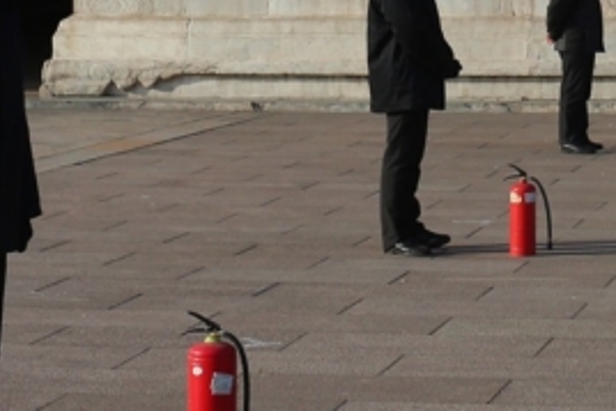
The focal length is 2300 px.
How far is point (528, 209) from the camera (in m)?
8.445
